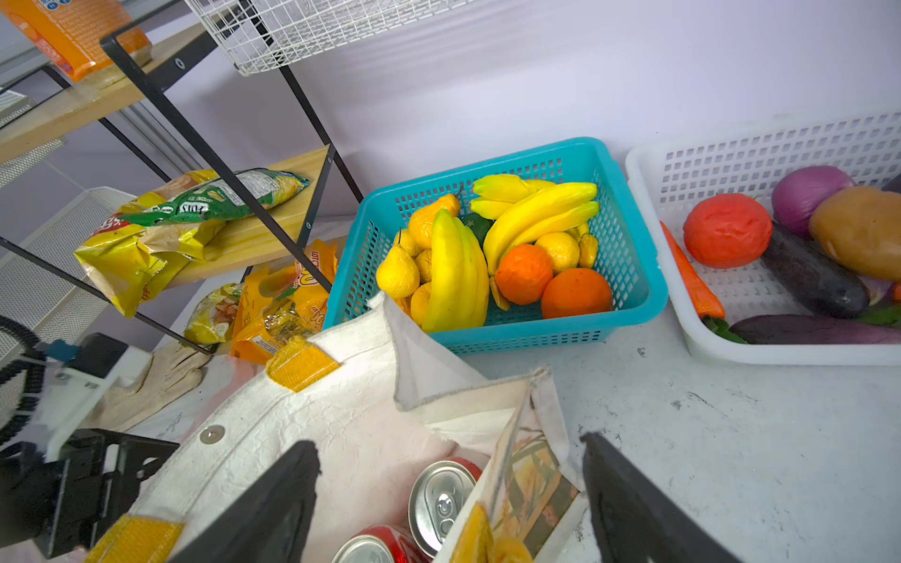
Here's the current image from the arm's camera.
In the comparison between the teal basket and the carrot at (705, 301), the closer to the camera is the carrot.
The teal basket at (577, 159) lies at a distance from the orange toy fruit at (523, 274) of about 17.9 cm.
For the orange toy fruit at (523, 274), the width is 5.9 cm.
